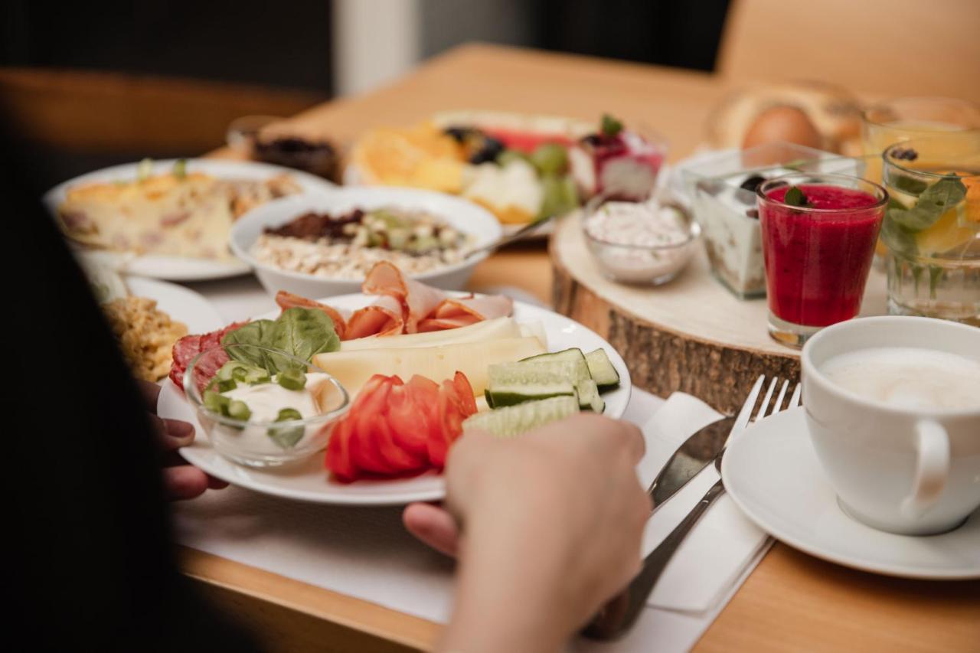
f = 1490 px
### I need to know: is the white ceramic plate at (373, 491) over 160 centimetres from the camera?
no

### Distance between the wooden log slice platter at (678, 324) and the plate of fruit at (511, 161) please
34.2 centimetres

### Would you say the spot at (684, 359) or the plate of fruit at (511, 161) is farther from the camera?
the plate of fruit at (511, 161)

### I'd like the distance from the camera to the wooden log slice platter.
99.4 centimetres

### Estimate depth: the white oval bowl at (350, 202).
121.4 centimetres

